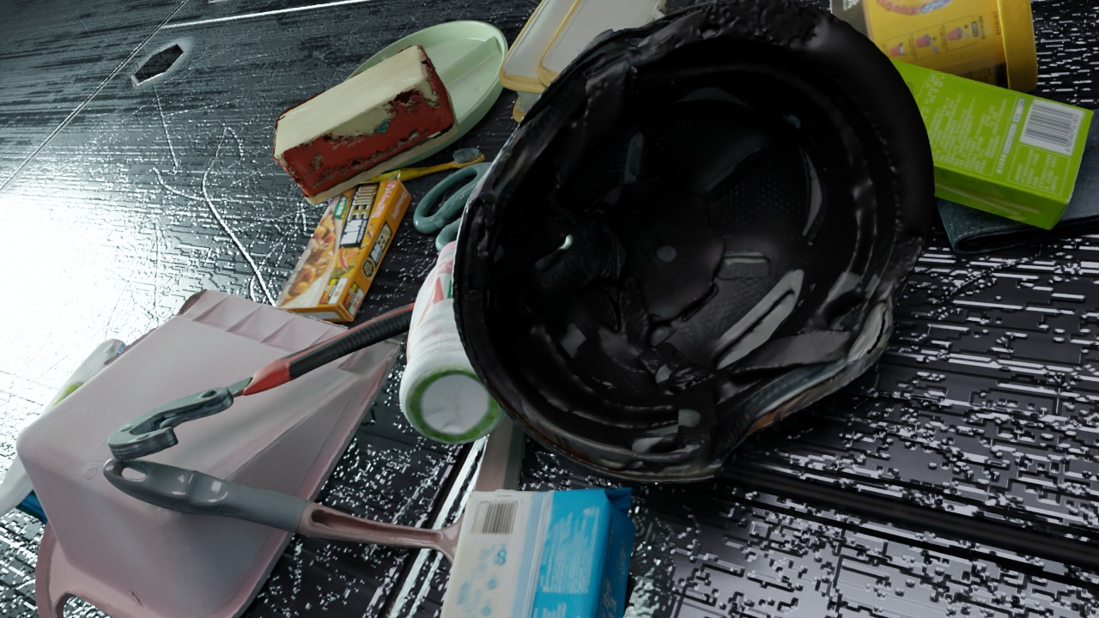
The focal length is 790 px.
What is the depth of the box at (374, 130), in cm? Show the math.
Edge pixels: (280, 166), (441, 80)
Real size ≈ 17.5 cm
Size in pixels = √((441 - 280)² + (166 - 80)²) = 183 px
Depth = focal length × real size / size in pixels = 790 × 17.5 / 183 = 75.5 cm
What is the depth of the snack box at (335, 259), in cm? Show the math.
Edge pixels: (389, 180), (319, 318)
Real size ≈ 14.3 cm
Size in pixels = √((389 - 319)² + (318 - 180)²) = 155 px
Depth = focal length × real size / size in pixels = 790 × 14.3 / 155 = 72.9 cm
